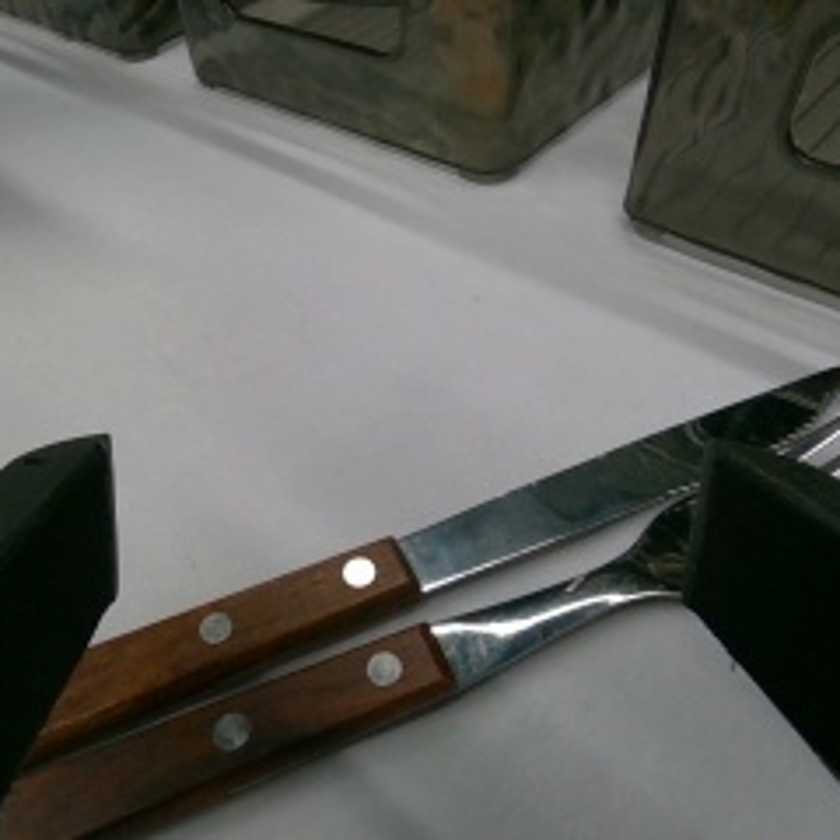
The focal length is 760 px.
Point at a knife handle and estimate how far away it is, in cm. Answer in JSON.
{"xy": [141, 673], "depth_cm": 12.9}
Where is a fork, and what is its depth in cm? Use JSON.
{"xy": [260, 729], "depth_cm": 12.2}
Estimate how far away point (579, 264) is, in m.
0.20
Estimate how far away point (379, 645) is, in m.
0.13
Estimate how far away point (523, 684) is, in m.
0.13
